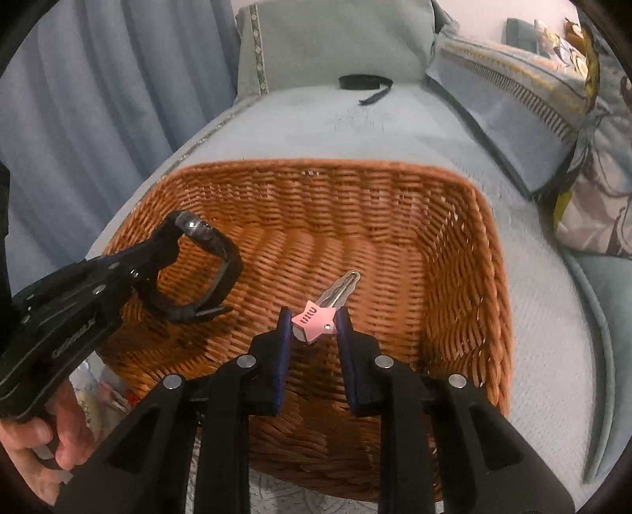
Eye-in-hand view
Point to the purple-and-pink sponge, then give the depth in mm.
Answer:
The camera can't see the purple-and-pink sponge from here.
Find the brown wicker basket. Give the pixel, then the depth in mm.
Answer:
(316,165), 179 mm
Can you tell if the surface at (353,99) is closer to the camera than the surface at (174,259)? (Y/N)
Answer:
N
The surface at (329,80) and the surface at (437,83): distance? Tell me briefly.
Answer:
Best guess: 393 mm.
